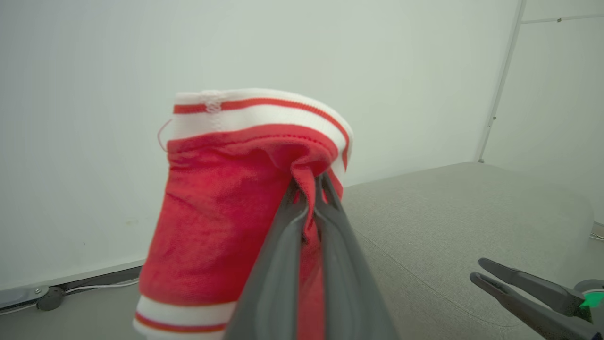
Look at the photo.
What distance is pixel (x=432, y=67) from the camera at, in inches? Digits only. Answer: 43.3
Check the photo: how much farther is pixel (x=298, y=26) than the fabric @ (x=222, y=213), in inches? Digits only. Answer: 24.1
Does pixel (x=298, y=78) appear closer to the camera than pixel (x=108, y=140) in this picture? (yes/no) Answer: No.
How far into the scene is pixel (x=79, y=31), counting from the camera, in inches? Digits only. Answer: 18.4
Need depth of pixel (x=412, y=159) from the camera. Give it in inches. Digits only. Answer: 50.3
